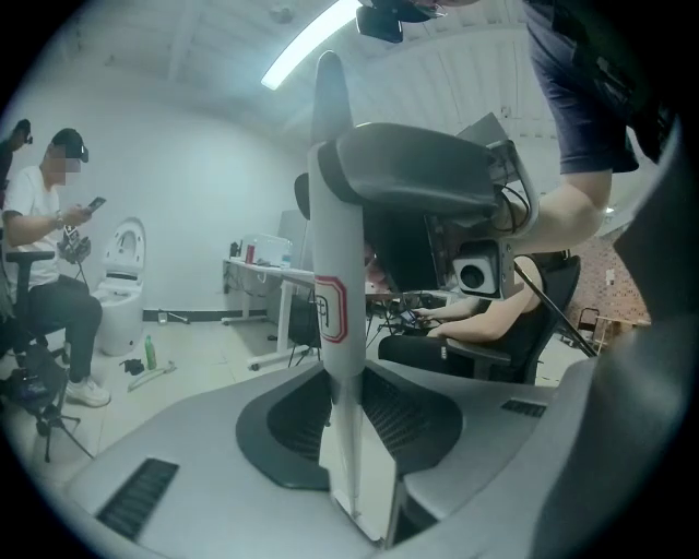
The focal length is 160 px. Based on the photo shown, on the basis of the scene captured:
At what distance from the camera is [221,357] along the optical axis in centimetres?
104.3

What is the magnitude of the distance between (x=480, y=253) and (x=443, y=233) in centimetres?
3.4

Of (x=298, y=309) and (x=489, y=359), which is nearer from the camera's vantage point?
(x=489, y=359)

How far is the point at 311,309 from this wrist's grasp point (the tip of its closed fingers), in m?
1.427

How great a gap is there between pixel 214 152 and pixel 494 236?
241.8cm

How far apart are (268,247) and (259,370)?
963mm

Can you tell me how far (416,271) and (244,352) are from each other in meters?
1.581

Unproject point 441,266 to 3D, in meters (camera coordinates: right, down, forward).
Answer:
(0.083, -0.006, 0.129)

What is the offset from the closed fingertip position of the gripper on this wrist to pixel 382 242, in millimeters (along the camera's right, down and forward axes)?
(21, -77, 10)

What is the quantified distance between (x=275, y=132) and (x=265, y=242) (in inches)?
73.28

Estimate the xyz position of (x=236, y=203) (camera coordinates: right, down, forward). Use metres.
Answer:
(-1.268, -0.833, 1.650)

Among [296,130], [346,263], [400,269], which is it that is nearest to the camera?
[346,263]

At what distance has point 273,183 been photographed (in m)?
1.944

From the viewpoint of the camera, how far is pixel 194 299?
4.729 ft

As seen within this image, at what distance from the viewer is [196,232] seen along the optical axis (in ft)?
4.513

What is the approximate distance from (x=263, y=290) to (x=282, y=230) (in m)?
0.811

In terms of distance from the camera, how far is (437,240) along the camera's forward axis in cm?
12.5

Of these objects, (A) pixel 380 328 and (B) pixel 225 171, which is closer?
(B) pixel 225 171

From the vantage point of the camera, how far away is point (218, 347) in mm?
1156

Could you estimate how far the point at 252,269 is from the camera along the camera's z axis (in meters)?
0.985

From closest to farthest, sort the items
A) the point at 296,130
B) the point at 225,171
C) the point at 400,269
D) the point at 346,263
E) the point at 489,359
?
the point at 346,263
the point at 400,269
the point at 489,359
the point at 225,171
the point at 296,130

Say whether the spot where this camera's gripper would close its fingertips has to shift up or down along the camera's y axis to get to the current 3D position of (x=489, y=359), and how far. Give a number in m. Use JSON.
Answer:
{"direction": "down", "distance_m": 0.251}

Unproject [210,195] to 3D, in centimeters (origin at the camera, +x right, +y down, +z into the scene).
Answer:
(-147.4, -86.4, 141.5)

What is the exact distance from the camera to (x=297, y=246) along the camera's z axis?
6.106ft

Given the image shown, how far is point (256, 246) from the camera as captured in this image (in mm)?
1201

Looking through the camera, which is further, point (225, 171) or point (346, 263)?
point (225, 171)

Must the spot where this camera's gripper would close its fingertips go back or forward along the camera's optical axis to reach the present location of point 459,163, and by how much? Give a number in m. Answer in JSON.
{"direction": "back", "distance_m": 0.042}
